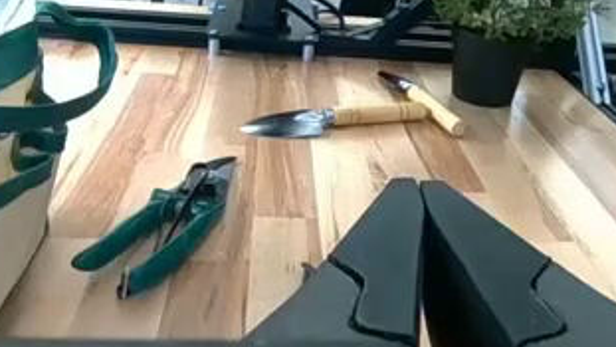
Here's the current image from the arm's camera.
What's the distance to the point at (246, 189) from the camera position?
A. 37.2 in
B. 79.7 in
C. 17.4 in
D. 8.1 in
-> C.
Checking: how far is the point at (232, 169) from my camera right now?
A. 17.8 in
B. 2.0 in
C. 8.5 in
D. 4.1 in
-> A.
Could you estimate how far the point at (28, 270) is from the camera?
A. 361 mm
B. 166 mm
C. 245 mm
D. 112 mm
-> A.
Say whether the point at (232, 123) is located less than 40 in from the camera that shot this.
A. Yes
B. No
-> A.
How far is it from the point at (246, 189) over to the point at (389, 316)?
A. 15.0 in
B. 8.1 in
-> A.
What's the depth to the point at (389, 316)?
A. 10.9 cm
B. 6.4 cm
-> B.
